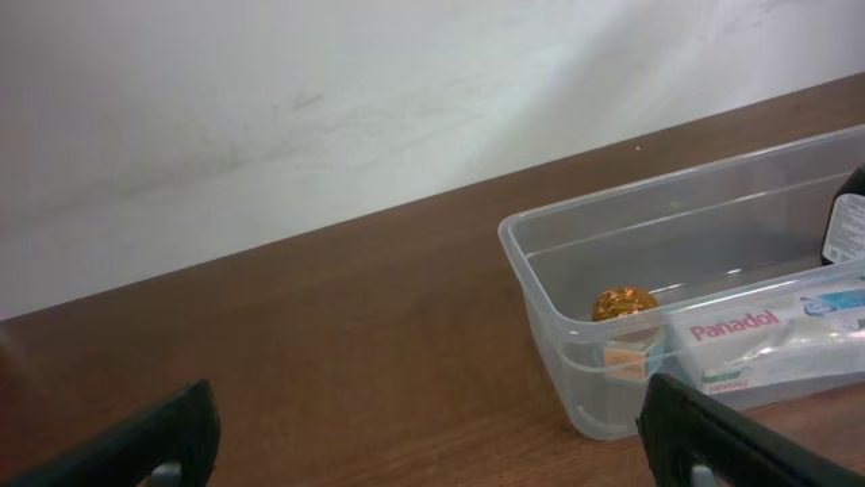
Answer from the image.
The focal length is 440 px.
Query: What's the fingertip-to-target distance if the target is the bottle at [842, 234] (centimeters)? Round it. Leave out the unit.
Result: 36
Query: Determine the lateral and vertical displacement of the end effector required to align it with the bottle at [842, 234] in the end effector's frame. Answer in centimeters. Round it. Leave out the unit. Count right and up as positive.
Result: (29, -6)
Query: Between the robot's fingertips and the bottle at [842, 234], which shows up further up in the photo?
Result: the bottle at [842, 234]
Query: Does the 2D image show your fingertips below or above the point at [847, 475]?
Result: above
